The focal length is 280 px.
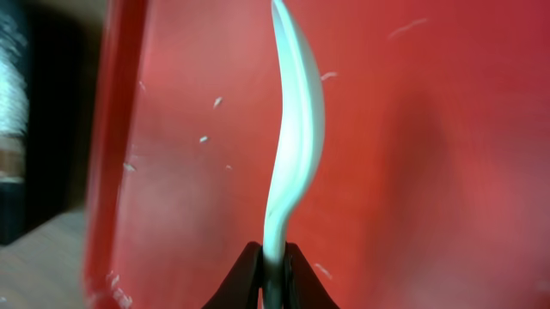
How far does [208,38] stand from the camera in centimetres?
17.7

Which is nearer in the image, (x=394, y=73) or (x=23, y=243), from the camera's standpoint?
(x=394, y=73)

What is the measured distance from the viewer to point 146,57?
0.19m

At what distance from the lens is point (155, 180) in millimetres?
210

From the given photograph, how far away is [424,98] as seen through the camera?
0.487 feet

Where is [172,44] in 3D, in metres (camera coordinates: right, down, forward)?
(-0.067, -0.073, 0.185)

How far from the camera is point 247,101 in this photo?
6.99 inches

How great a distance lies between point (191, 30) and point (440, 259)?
208 mm

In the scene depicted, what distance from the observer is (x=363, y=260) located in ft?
0.57

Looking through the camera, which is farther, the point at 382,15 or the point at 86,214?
the point at 86,214

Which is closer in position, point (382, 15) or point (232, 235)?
point (382, 15)

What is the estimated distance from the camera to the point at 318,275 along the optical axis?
186 millimetres

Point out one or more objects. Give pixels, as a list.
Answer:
- white spoon (292, 129)

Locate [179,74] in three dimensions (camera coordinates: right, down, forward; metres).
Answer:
(-0.063, -0.054, 0.188)

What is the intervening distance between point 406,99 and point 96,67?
0.710ft

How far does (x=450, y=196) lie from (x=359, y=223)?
0.05m

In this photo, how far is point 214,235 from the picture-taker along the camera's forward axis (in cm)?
20.4

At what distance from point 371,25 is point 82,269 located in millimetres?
311
